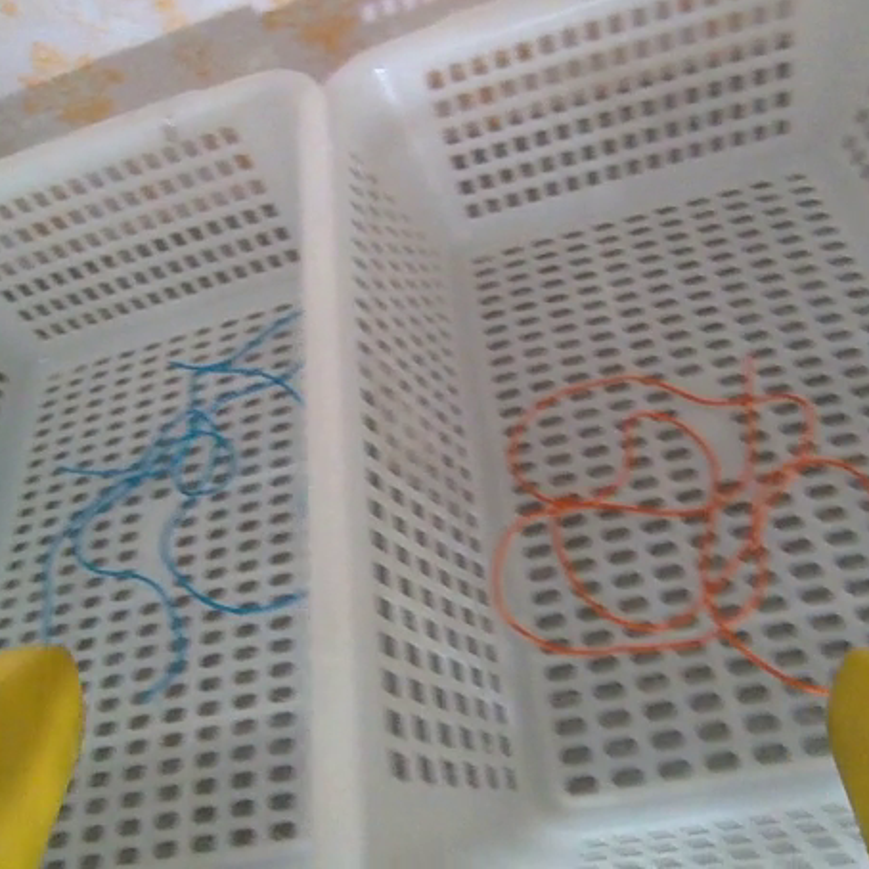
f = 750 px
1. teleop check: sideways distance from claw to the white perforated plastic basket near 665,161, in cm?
Just about 10.7 centimetres to the right.
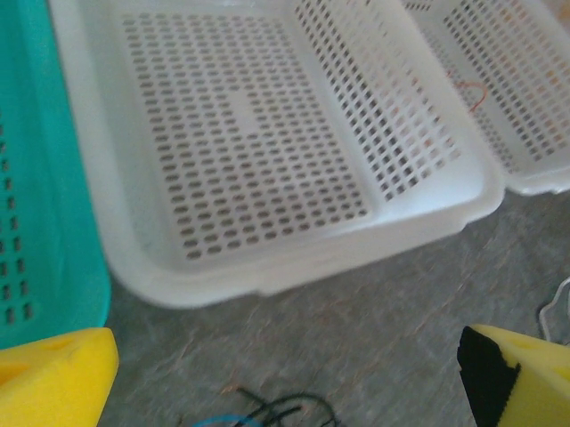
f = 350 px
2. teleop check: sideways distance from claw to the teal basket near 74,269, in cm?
Just about 8.6 centimetres to the left.
